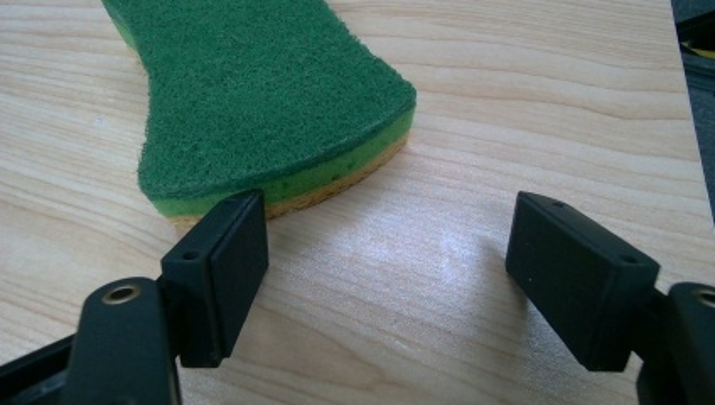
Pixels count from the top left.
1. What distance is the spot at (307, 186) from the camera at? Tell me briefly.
I'd estimate 10.4 centimeters.
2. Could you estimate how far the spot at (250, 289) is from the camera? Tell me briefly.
Roughly 7.8 centimeters from the viewpoint.
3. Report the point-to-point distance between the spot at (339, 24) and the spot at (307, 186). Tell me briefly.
Estimated: 5.3 centimeters.
